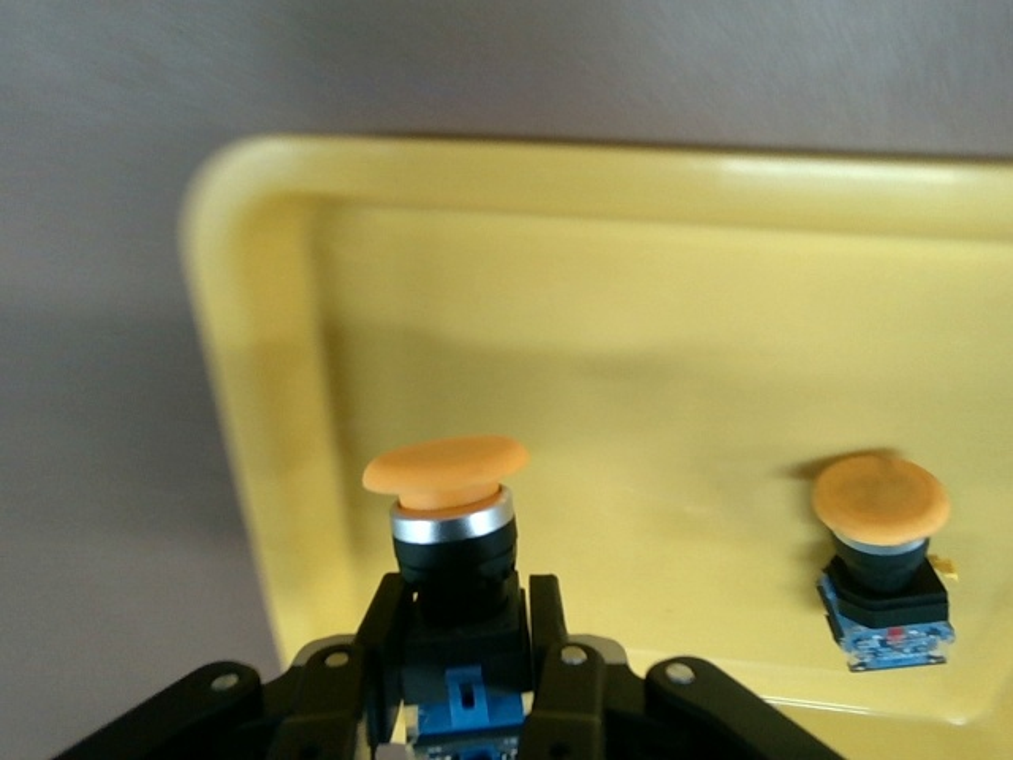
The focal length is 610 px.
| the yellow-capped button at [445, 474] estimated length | 1.6 inches |
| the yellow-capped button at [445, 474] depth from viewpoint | 5.7 inches |
